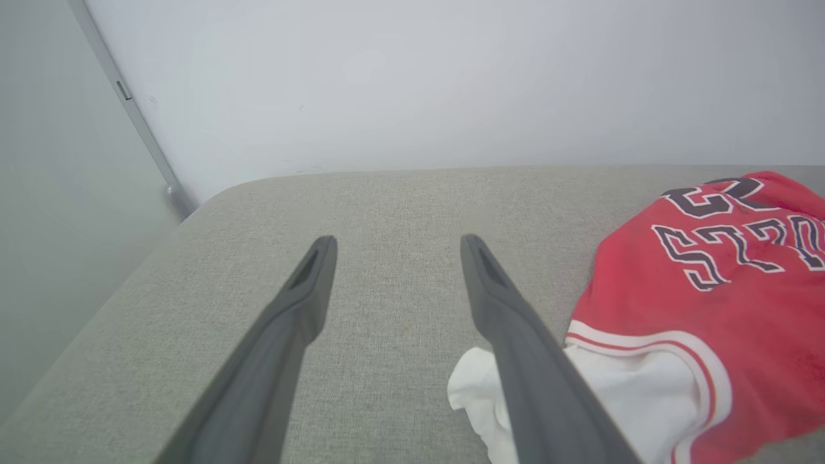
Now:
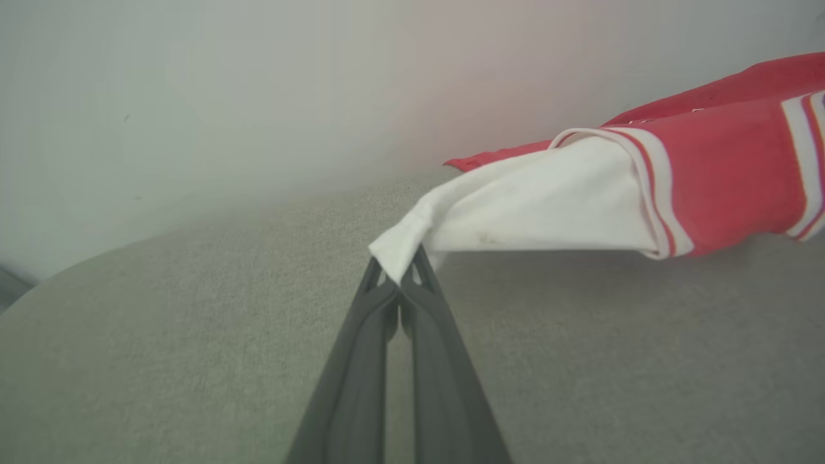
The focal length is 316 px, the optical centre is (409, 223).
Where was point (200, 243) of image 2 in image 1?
[323, 174]
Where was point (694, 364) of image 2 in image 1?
[582, 240]
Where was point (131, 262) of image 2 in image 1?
[280, 179]
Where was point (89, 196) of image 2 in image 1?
[235, 151]
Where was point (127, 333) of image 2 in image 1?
[286, 203]
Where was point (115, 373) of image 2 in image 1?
[282, 216]
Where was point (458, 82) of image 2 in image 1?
[496, 110]
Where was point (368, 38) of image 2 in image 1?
[441, 74]
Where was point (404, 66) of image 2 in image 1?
[461, 94]
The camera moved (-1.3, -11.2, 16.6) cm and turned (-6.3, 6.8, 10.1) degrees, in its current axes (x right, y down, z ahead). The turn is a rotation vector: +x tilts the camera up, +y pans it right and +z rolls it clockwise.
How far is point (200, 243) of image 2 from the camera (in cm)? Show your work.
Same point in image 1: (323, 174)
Lens distortion: small
With the camera's turn undone = (323, 174) rotated by (6.3, -6.8, -10.1) degrees = (268, 155)
Shift in y = 155 - 243 = -88 px
Pixels from centre = 155 - 223 = -68 px
Depth = (focal length * move down - pixels from centre * move ahead) / shift = (316 * (-11.2) - (-68) * 16.6) / (-88) = (-3539.2 - (-1128.8)) / (-88) = -2410.4 / (-88) = 27.4 cm
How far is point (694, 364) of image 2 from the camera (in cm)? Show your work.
Same point in image 1: (582, 240)
Lens distortion: too large to triangulate
Estimated depth ~ 14.6 cm
